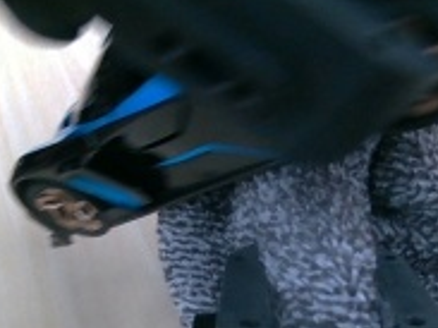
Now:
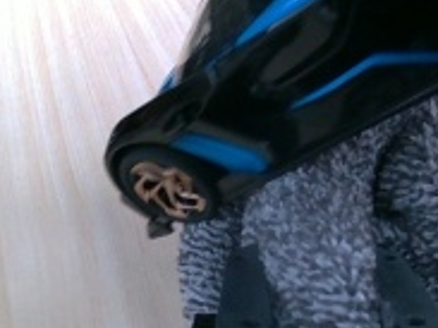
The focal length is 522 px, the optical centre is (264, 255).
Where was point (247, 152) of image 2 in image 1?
moved
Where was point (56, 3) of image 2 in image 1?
[2, 44]
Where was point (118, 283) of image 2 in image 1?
[67, 281]
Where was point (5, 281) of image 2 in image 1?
out of view
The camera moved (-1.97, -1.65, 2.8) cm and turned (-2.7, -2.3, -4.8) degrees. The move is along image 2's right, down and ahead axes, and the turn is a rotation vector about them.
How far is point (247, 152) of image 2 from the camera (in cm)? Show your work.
In image 1: it moved, so can't triangulate
Depth by eye ≈ 9.9 cm
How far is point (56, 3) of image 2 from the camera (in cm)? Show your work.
In image 1: (2, 44)
Lens distortion: small
Corrected for the turn = (2, 44) rotated by (2.7, 2.3, 4.8) degrees = (42, -1)
Disparity in x = 42 - 56 = -14 px
Pixels from centre = 42 - 264 = -222 px
Depth = (focal length × move right - pixels from centre × move ahead) / disparity = (522 × (-1.97) - (-222) × 2.8) / (-14) = (-1028.34 - (-621.6)) / (-14) = -406.74 / (-14) = 29.1 cm
